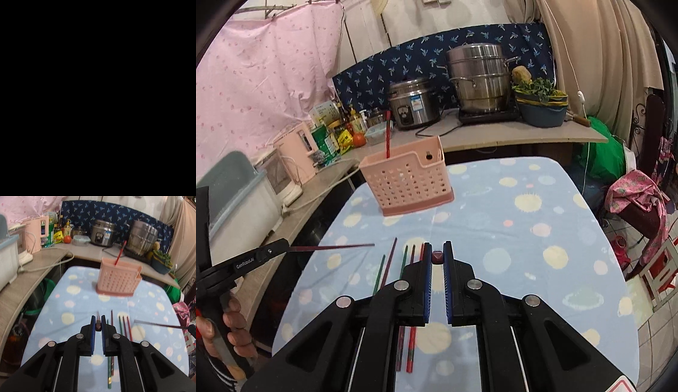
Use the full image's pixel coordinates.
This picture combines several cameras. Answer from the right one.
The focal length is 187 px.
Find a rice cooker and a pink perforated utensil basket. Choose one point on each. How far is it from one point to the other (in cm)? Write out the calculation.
Rice cooker: pixel (411, 104), depth ≈ 81.2 cm
Pink perforated utensil basket: pixel (408, 185), depth ≈ 41.0 cm
Offset in the image plane ≈ 44.5 cm
Depth offset = 81.2 - 41.0 = 40.2 cm
Total distance = √(offset in the image plane² + depth offset²) = √(44.5² + 40.2²) = 60.0 cm
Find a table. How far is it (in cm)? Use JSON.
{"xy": [527, 241], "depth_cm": 30.0}
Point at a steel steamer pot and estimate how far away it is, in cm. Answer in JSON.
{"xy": [479, 81], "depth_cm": 63.2}
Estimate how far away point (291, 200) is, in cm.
53.9
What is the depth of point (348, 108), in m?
1.124
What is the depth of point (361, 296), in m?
0.292
